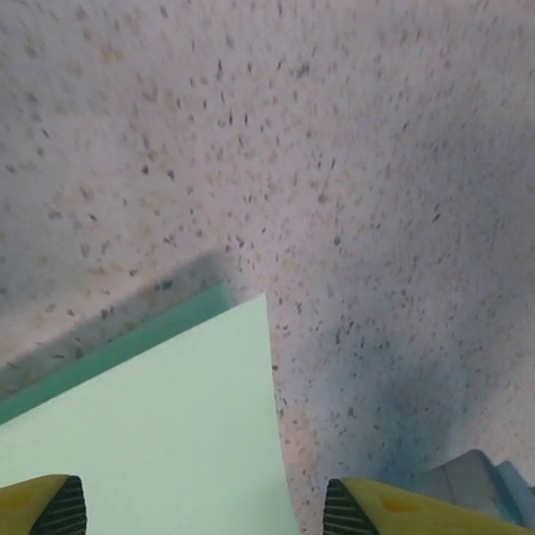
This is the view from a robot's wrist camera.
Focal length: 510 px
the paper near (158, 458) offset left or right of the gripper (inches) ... 0.5 to the left
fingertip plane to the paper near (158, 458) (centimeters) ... 4.5
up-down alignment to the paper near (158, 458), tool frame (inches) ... 1.3 down
